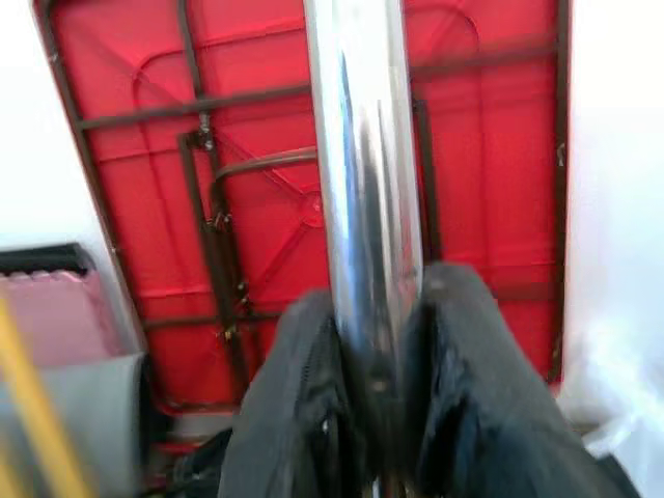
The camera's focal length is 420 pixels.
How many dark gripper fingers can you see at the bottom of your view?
Two

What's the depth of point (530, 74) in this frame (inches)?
Its depth is about 27.6 in.

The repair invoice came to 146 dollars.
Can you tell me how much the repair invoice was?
The repair invoice was 146 dollars.

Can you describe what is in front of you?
My dark gripper is holding a shiny silver object upright, with a folded red table with a dark metal frame behind it against a white background.

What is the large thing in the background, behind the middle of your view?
A folded table

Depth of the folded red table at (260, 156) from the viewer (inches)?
That's 30.6 in.

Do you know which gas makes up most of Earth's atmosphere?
Nitrogen makes up most of Earth's atmosphere.

